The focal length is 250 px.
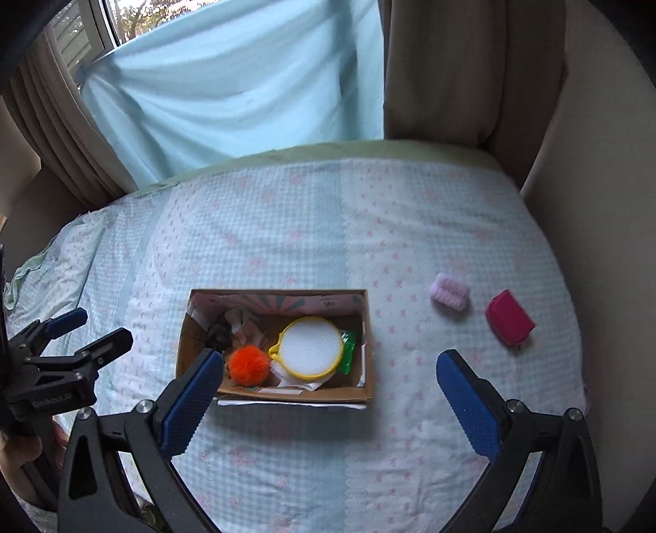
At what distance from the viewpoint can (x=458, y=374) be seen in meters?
0.091

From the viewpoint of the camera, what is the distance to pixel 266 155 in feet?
2.433

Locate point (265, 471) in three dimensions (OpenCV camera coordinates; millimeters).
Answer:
(-112, 340, 343)

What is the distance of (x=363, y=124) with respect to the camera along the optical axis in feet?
2.829

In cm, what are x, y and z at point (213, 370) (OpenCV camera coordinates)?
(-5.3, 4.2, 10.3)

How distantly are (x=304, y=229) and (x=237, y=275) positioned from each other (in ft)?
0.611

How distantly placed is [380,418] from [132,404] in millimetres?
565

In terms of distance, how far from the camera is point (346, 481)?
1.065 ft

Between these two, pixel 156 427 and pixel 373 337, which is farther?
pixel 373 337

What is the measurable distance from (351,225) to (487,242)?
32.7cm

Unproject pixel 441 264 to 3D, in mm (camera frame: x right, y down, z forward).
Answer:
(237, -34, 490)

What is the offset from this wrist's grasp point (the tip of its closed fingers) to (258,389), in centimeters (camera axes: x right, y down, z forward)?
(-11.3, 13.7, 23.8)

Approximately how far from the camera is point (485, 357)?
1.280 ft

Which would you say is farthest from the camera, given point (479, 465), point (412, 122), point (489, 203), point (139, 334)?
point (412, 122)

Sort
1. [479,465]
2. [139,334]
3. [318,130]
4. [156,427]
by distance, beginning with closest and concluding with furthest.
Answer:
[156,427] < [479,465] < [139,334] < [318,130]

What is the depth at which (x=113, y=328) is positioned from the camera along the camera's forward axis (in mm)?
517

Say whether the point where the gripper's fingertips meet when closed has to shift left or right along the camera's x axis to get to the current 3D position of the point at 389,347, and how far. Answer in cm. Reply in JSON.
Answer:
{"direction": "right", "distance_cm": 10.9}

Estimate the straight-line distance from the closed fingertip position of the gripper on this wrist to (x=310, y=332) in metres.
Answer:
0.295

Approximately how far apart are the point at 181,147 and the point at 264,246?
0.836 metres

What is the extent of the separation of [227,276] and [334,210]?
0.295 m

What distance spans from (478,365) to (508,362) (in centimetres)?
6.9

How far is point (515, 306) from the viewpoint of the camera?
1.252 feet

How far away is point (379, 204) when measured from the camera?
57.9 centimetres

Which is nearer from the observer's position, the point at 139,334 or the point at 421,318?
the point at 421,318

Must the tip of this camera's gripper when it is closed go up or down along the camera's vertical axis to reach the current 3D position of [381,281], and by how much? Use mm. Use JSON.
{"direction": "up", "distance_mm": 36}

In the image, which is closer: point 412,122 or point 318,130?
point 412,122

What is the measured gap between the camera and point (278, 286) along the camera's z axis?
1.692ft
